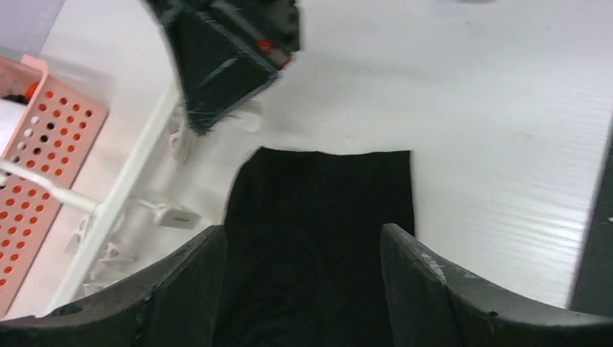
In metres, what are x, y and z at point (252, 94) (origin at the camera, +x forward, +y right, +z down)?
(0.226, -0.031, -0.045)

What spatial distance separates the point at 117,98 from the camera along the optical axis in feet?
1.536

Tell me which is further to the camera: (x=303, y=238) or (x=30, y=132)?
(x=30, y=132)

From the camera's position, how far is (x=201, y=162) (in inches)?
15.02

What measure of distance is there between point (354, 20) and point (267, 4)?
188 millimetres

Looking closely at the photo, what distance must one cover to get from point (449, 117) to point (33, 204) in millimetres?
432

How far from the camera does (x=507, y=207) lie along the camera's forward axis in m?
0.257

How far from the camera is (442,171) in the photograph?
0.924 ft

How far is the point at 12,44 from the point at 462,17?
59.5 centimetres

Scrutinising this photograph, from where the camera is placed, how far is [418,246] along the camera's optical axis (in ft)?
0.372

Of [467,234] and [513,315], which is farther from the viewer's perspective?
[467,234]

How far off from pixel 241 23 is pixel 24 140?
1.078 ft

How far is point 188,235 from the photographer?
36.1 cm

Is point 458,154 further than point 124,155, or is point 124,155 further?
point 124,155

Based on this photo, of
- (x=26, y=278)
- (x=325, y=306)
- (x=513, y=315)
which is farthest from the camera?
(x=26, y=278)

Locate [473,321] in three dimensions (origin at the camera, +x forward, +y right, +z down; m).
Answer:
(0.066, 0.029, 0.026)

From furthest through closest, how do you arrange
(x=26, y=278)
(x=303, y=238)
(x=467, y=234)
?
(x=26, y=278) → (x=303, y=238) → (x=467, y=234)

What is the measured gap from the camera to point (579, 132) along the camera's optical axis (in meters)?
0.253

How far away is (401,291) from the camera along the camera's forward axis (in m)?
0.114

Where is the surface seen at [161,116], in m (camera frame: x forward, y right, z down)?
(0.312, -0.116, -0.046)

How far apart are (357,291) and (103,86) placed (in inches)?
16.09

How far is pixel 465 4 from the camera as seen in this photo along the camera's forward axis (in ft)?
1.029

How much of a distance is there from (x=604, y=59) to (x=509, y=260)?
0.150 meters
